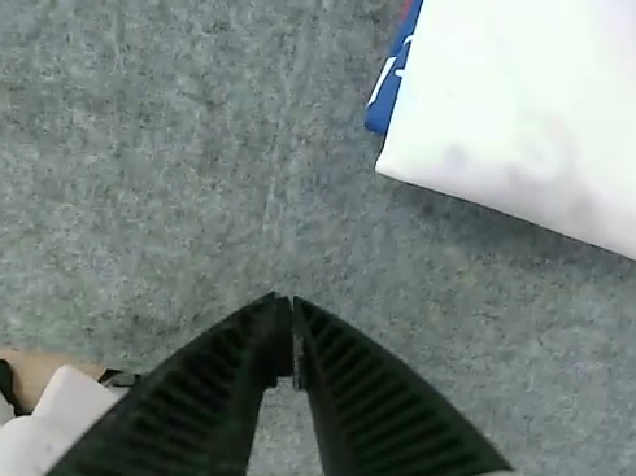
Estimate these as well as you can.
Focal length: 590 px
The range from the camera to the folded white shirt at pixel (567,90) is 8 inches.
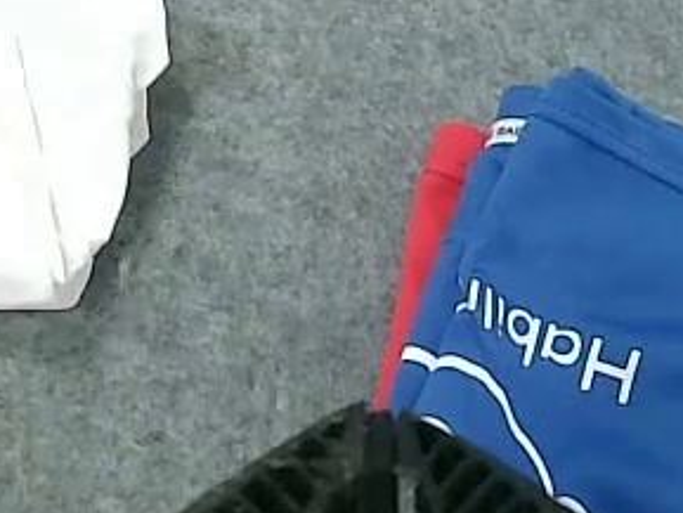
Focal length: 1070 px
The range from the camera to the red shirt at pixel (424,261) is 15 inches.
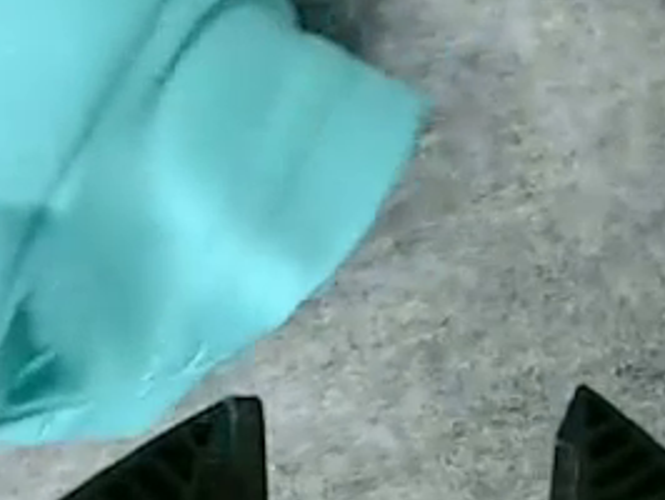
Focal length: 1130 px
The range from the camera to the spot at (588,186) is 7 inches.
